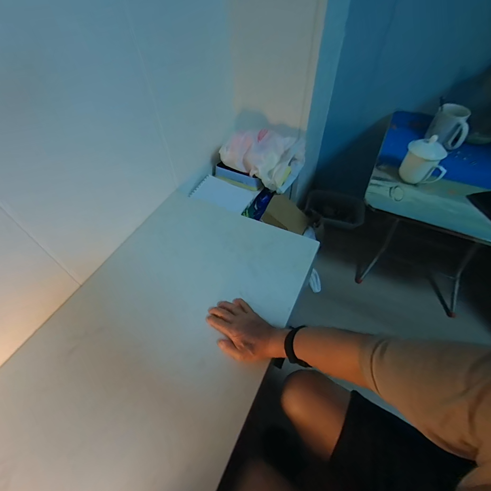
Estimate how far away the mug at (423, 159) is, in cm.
75.1
